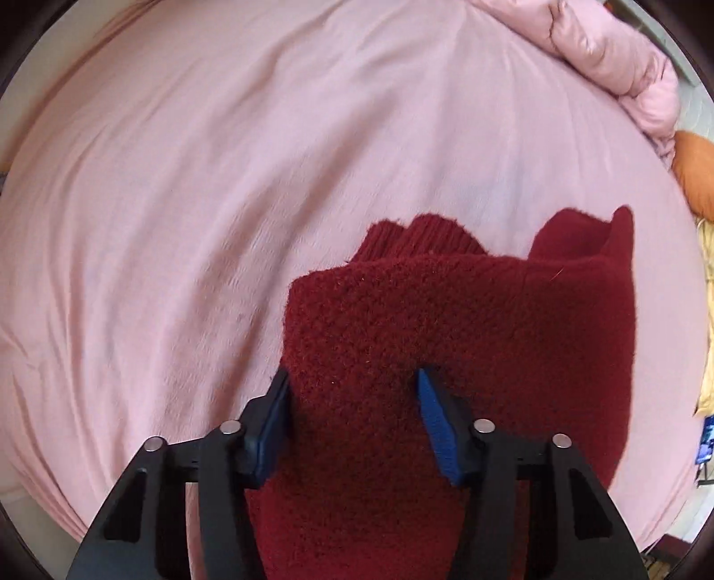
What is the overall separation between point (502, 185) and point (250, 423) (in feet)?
0.899

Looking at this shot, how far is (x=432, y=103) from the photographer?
0.772 feet

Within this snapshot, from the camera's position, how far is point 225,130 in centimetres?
19.8

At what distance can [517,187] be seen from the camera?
0.742 ft

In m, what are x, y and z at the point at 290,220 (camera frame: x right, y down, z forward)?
(-0.046, -0.057, 0.180)

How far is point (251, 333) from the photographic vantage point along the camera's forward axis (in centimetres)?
16.4

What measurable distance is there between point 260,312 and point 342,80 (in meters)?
0.266

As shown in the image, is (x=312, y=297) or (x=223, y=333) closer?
(x=312, y=297)

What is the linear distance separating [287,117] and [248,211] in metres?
0.123

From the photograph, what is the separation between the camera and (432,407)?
9.1 cm

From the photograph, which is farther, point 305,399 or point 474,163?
point 474,163

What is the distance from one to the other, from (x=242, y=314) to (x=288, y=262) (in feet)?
0.150

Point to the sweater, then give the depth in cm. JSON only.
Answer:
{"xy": [447, 321], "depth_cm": 11.4}

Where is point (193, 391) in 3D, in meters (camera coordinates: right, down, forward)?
(-0.101, 0.055, 0.142)

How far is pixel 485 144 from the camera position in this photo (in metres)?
0.232

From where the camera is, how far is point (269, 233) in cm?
17.3

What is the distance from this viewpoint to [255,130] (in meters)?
0.204

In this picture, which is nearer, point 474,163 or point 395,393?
point 395,393
